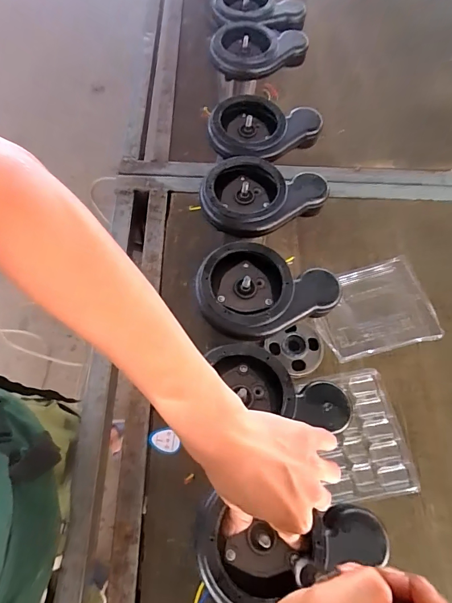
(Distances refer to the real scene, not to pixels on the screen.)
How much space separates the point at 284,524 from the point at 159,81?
2.845 feet

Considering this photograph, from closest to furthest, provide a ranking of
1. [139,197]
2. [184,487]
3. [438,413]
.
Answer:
[184,487]
[438,413]
[139,197]

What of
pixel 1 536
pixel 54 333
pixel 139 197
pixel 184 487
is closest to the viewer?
pixel 1 536

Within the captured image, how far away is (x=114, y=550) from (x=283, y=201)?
1.640ft

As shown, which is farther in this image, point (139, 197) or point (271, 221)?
point (139, 197)

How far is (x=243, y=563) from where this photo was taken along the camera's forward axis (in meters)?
0.355

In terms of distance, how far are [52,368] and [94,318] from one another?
1226mm

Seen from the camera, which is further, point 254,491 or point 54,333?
point 54,333

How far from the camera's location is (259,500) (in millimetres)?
295

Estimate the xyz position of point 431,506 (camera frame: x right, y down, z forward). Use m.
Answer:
(0.277, 0.277, 0.547)

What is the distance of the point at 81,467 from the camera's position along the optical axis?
0.537 m

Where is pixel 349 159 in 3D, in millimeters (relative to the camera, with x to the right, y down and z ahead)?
(265, -310, 843)

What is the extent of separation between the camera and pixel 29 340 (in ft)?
4.572

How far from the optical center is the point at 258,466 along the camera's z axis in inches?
11.49

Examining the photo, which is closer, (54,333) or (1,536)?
(1,536)

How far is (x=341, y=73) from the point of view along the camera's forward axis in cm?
118.7

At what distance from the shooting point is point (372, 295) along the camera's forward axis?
666 mm

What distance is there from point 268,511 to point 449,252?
25.62 inches

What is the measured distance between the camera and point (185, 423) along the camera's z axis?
28.0cm

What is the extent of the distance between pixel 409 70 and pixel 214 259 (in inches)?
45.15

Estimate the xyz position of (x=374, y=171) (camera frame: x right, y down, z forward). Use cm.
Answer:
(29.8, -26.4, 78.7)

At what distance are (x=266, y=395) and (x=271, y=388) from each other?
1.3 cm

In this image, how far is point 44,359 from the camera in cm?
134.4
